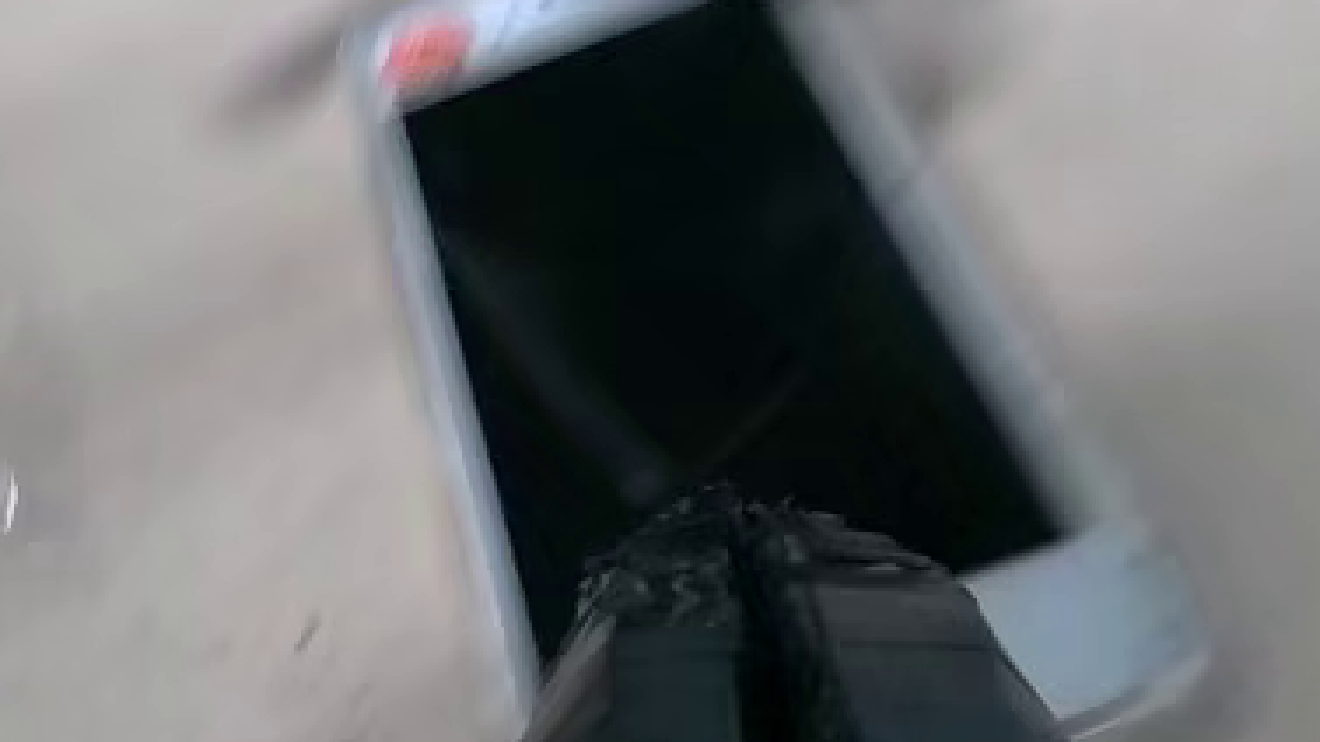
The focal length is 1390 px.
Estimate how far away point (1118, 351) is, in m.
0.13
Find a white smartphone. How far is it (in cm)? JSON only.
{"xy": [551, 127], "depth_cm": 16.4}
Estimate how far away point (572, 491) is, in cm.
13.8
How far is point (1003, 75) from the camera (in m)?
0.15
